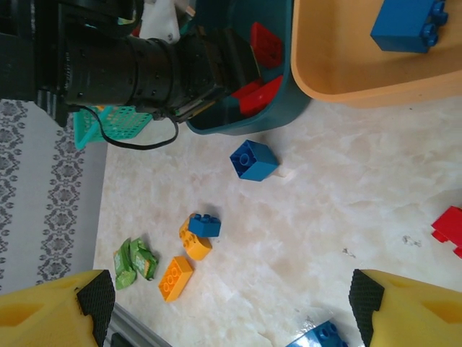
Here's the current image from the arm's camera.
Operator: To help a person at the camera spot the blue brick located at [206, 227], should I tell them it's left or right of the blue lego located at [406, 25]?
[A] right [B] left
Robot: B
Operator: Would the camera flash's light be stronger by the time it reached the blue lego located at [406, 25] than at the red lego located at [267, 45]?
[A] no [B] yes
Robot: B
Operator: Suppose the blue lego located at [406, 25] is dragged straight away from the red lego located at [267, 45]. Which way does it move in the camera's view, right or left?
[A] left [B] right
Robot: B
Operator: If a horizontal line swept down the image from its top edge, which would it touch first, the red lego located at [267, 45] or the blue brick located at [206, 227]?
[A] the red lego [B] the blue brick
Robot: A
Operator: Would a stick that only spans the distance from the camera to the blue lego located at [406, 25] be long enough to touch the blue brick located at [206, 227] from the camera?
[A] no [B] yes
Robot: A
